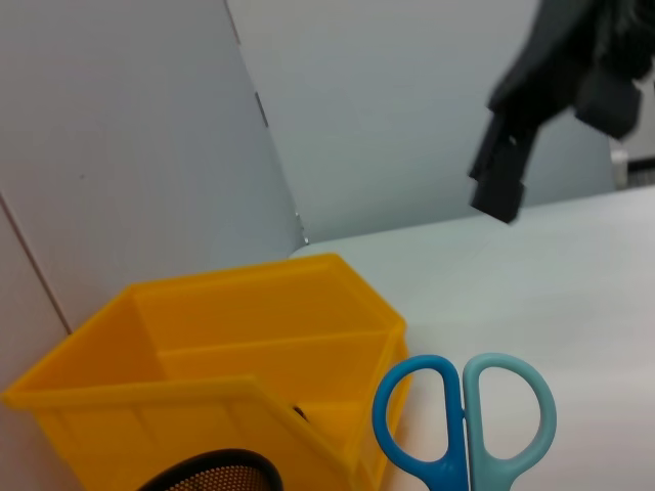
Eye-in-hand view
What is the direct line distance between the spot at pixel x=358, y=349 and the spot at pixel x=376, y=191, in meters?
0.402 m
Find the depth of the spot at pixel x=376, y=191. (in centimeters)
80.9 cm
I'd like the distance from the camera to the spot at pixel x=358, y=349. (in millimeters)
436 mm
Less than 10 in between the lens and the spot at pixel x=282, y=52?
no
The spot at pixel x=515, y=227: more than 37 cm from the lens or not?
yes
